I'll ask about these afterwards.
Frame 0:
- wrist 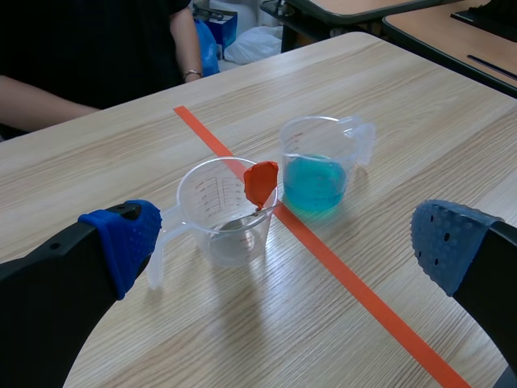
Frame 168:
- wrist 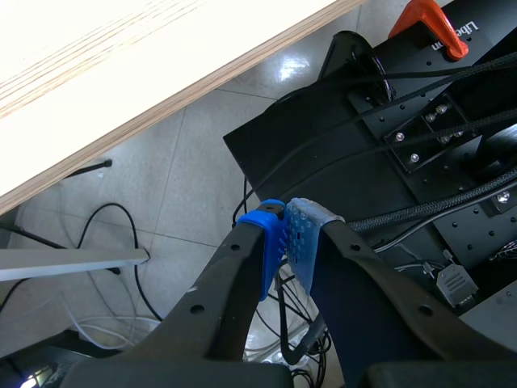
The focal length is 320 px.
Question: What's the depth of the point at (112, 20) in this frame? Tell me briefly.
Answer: The point at (112, 20) lies at roughly 6.9in from the camera.

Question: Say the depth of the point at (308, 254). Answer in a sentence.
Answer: Seen from the camera, the point at (308, 254) lies at a depth of 4.2in.

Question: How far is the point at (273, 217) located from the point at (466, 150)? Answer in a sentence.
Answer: The vector from the point at (273, 217) to the point at (466, 150) has a length of 14.5in.

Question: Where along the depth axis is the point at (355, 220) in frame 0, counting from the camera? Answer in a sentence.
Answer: Along the camera's viewing axis, the point at (355, 220) in frame 0 is 15.4in out.

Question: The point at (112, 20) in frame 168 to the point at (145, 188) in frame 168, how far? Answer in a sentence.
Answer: The estimated distance from the point at (145, 188) in frame 168 to the point at (112, 20) in frame 168 is 32.2in.

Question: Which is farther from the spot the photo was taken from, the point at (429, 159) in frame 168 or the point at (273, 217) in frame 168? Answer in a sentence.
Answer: When the point at (429, 159) in frame 168 and the point at (273, 217) in frame 168 are compared by camera distance, the farther is the point at (429, 159) in frame 168.

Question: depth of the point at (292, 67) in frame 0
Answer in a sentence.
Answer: In camera coordinates, the point at (292, 67) in frame 0 has a depth of 25.5in.

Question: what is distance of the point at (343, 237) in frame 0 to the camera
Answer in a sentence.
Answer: The point at (343, 237) in frame 0 has a depth from the camera of 14.7in.

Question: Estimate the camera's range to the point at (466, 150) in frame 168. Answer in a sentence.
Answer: The estimated depth of the point at (466, 150) in frame 168 from the camera is 14.9in.

